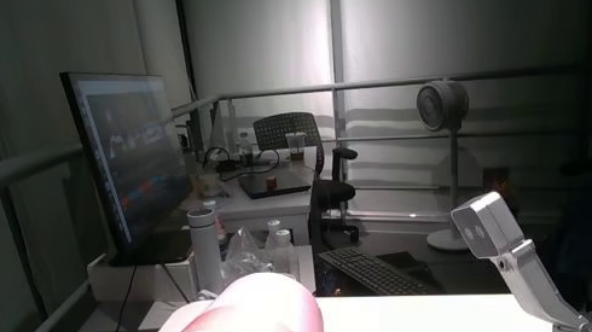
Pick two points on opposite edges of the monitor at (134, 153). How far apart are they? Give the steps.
Real size ≈ 36.2 cm
Edges: (110, 74), (157, 224)
Size in pixels = sqrt((157 - 110)^2 + (224 - 74)^2) = 157 px
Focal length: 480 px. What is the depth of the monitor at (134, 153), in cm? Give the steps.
Depth = focal length * real size / size in pixels = 480 * 36.2 / 157 = 110.7 cm
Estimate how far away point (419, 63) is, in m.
3.063
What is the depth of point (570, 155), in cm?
303.2
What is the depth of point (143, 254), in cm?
124.4
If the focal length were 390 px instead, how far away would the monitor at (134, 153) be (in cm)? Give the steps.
Depth = focal length * real size / size in pixels = 390 * 36.2 / 157 = 89.9 cm
